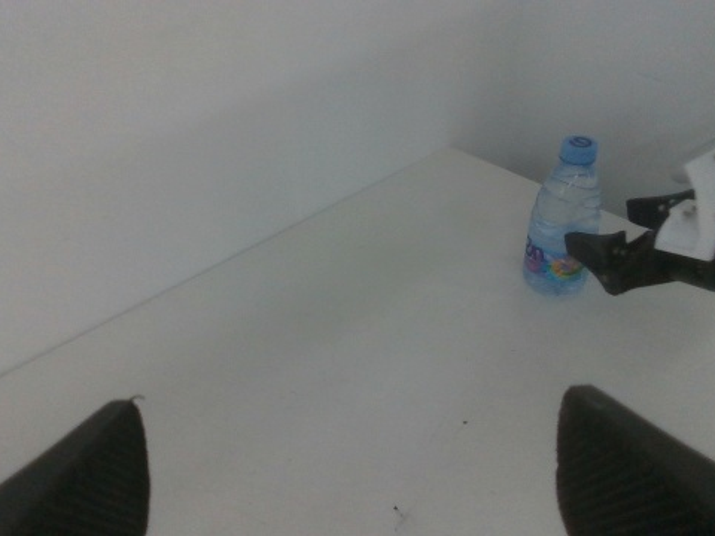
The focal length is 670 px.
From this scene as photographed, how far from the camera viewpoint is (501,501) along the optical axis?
0.524 meters

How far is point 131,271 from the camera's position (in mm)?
711

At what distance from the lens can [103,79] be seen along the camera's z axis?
58.3 centimetres

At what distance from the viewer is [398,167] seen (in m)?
0.937

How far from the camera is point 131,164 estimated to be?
64.7 cm

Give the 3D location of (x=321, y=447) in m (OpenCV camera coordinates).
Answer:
(-0.031, 0.154, 0.577)

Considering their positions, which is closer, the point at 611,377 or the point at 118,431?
the point at 118,431

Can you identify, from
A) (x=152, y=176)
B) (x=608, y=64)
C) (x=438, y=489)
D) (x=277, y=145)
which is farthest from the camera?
(x=608, y=64)

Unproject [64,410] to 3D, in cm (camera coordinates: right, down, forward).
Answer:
(-27.3, 13.3, 62.1)

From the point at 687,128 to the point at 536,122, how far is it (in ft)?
0.761

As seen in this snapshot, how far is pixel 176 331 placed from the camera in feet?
2.318

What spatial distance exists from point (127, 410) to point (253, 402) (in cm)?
52.7

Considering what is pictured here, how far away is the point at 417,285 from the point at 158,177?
29.4 cm

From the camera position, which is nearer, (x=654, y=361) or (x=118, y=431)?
(x=118, y=431)

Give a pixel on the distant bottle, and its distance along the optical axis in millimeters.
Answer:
(563, 224), 644 millimeters

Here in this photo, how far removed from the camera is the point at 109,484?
97 millimetres

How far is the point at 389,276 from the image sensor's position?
2.464 feet

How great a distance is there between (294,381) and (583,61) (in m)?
0.596
